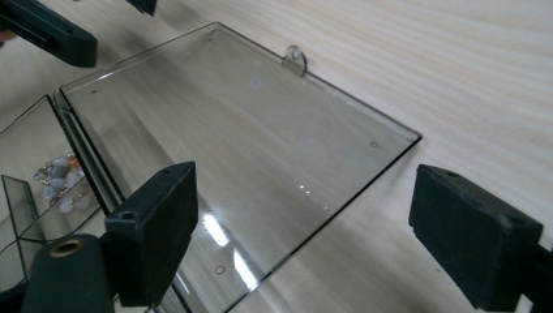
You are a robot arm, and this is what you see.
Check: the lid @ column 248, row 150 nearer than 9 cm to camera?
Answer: no
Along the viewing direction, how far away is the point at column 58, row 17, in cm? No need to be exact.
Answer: 15 cm
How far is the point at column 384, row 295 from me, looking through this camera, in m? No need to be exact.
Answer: 0.11 m
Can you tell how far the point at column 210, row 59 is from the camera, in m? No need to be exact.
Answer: 0.22 m
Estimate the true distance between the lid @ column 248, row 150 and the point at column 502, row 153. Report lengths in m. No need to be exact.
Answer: 0.12 m
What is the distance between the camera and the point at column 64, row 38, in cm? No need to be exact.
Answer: 15 cm
